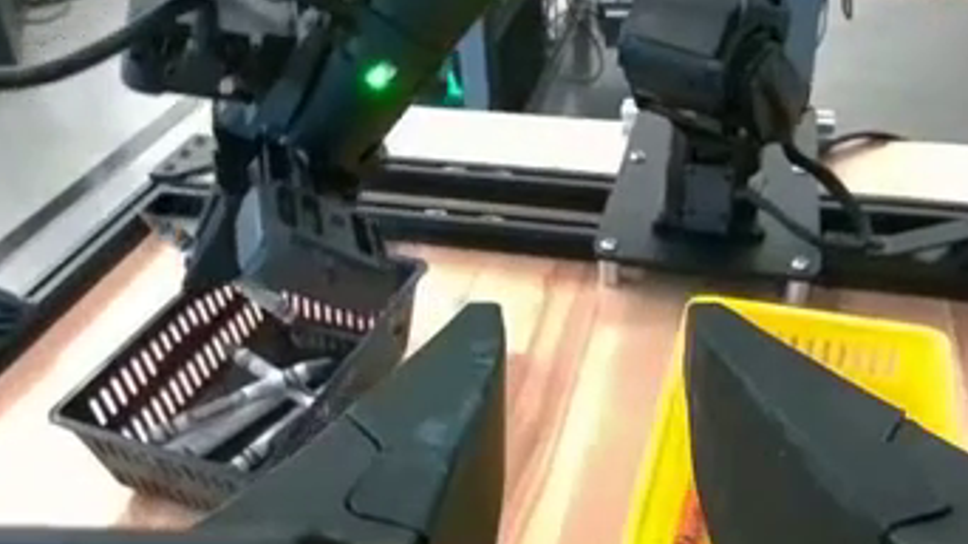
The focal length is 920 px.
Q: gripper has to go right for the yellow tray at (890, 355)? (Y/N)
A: Y.
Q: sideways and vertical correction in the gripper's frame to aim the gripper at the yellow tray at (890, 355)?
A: 15.2 centimeters to the right; 15.1 centimeters down.
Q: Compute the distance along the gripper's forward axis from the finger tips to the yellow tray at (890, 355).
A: 26.0 centimeters.
